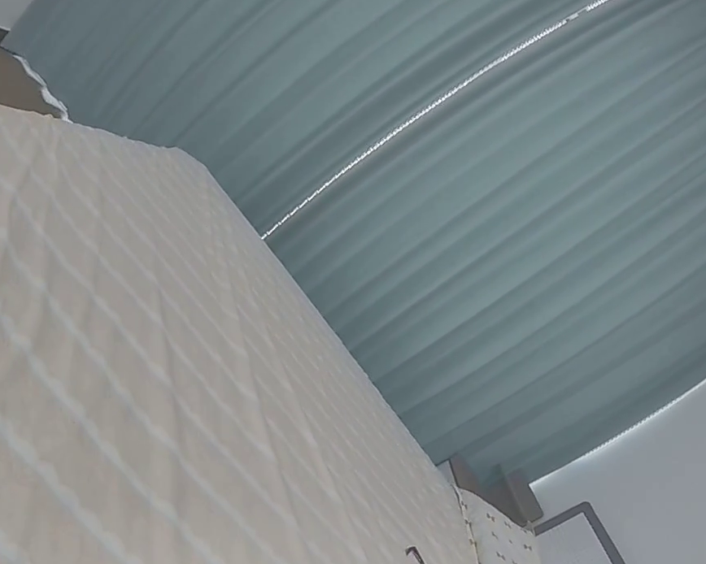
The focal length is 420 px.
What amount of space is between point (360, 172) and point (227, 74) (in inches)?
26.29

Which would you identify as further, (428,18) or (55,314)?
(428,18)

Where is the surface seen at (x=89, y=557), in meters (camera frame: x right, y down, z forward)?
(-0.217, 0.215, 0.253)

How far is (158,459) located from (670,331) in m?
2.131

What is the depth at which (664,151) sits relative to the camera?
1588 mm

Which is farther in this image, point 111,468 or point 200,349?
point 200,349

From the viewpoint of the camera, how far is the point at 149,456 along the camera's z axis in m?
0.393

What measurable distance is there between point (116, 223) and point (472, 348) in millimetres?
1495

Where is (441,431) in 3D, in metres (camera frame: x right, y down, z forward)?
(0.423, 0.675, 1.870)

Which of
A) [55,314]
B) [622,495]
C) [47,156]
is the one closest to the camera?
[55,314]

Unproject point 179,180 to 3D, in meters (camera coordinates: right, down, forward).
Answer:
(-0.456, -0.289, 1.102)

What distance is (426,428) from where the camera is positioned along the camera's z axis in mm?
1866

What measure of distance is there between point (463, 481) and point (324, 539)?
56.07 inches

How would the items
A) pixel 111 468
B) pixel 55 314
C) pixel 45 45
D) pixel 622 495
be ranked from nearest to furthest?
1. pixel 111 468
2. pixel 55 314
3. pixel 622 495
4. pixel 45 45

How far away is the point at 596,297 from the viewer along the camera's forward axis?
1.713 metres

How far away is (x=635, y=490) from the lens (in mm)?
1444

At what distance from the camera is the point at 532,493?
1792 mm

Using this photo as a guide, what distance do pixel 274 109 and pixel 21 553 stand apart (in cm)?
169.1

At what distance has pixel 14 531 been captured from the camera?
0.709ft

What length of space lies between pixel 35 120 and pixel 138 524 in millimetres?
718

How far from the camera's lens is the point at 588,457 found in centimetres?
179.1

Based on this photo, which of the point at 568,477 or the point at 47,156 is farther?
the point at 568,477

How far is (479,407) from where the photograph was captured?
72.28 inches
